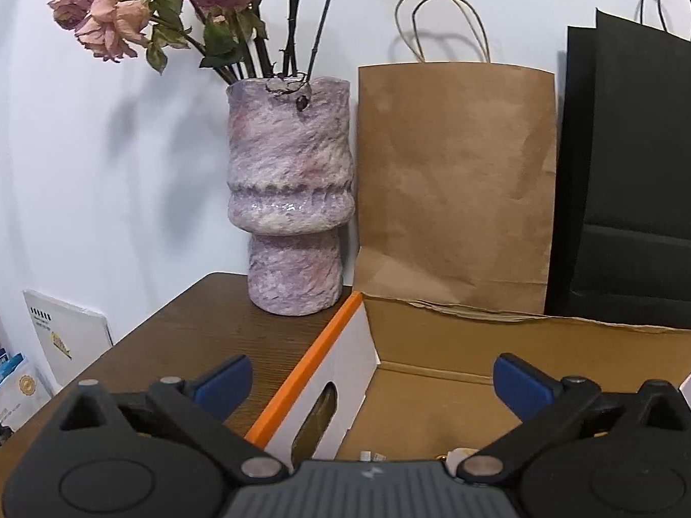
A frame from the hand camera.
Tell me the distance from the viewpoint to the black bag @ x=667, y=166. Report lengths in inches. Approximately 10in.
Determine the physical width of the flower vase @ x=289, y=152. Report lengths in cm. Maybe 12cm.
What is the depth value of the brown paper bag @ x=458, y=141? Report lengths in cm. It's 35cm away.
